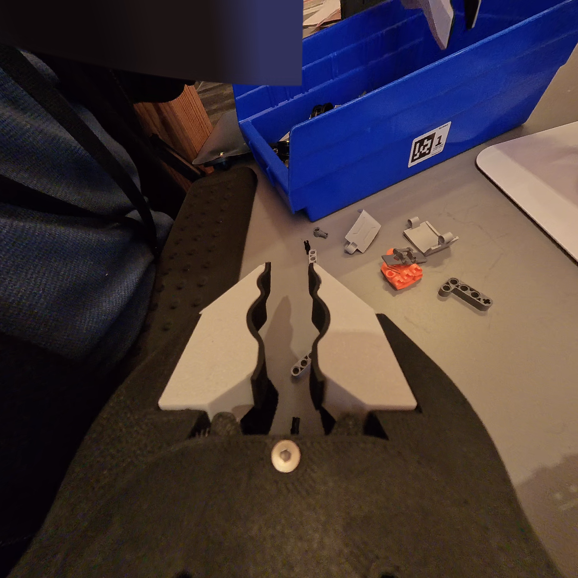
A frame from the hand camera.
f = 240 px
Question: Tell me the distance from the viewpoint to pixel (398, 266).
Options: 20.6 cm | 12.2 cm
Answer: 20.6 cm

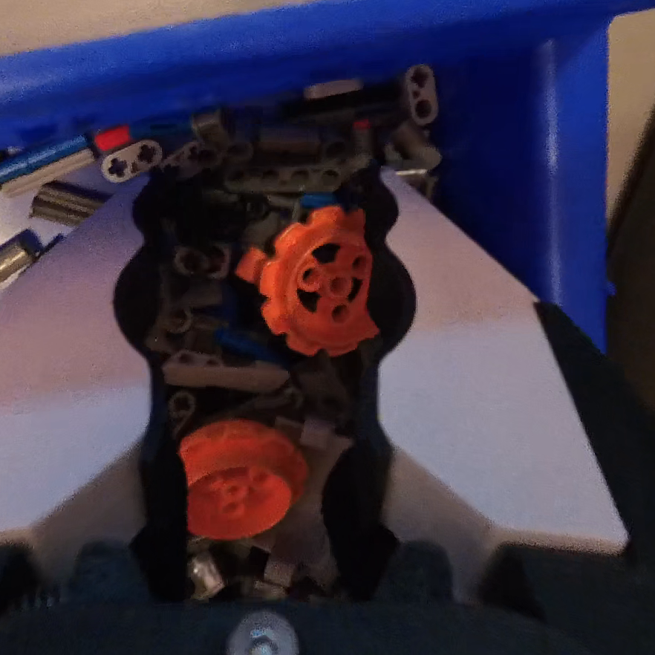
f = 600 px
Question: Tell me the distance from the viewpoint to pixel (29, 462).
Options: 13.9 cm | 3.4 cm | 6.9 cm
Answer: 6.9 cm

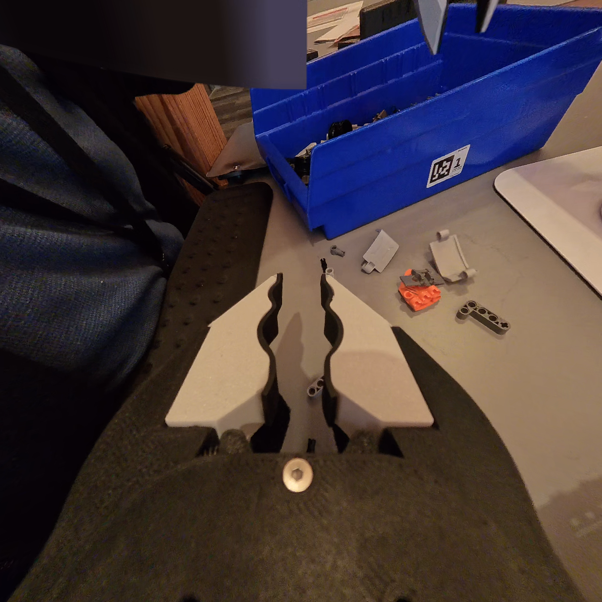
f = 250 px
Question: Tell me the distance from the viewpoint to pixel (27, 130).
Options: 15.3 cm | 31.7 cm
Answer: 15.3 cm

